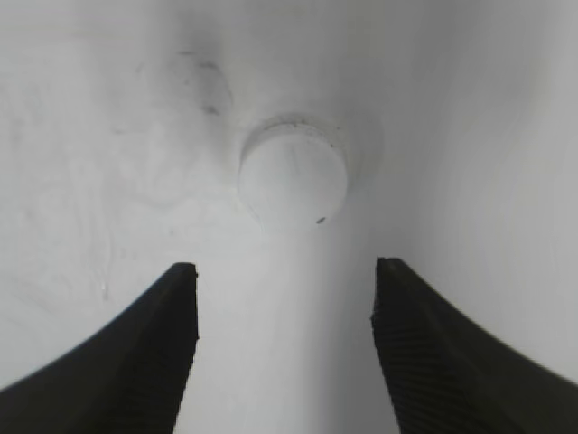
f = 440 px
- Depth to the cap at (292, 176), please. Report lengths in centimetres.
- 16.0 cm
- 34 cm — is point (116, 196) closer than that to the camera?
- yes
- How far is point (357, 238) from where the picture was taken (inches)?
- 6.8 in
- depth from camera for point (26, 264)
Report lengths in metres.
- 0.184 m
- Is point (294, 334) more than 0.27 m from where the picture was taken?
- no
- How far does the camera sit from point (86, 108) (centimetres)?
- 15.2 cm
